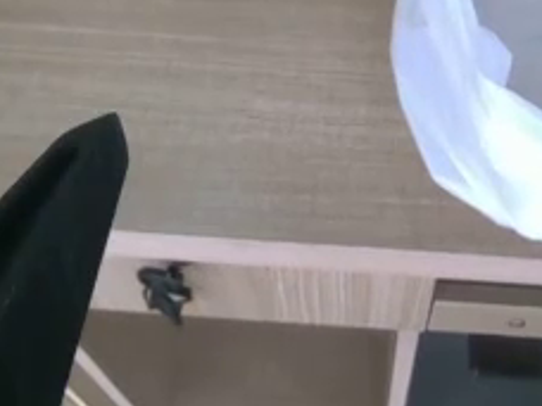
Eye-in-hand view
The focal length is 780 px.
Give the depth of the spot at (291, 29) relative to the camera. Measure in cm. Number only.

46.8

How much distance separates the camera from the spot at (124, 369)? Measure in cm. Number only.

81.4

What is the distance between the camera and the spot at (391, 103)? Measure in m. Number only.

0.436

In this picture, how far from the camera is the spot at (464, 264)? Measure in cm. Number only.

39.3

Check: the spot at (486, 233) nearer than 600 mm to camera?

yes

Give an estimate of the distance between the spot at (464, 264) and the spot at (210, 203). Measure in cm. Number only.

13.4

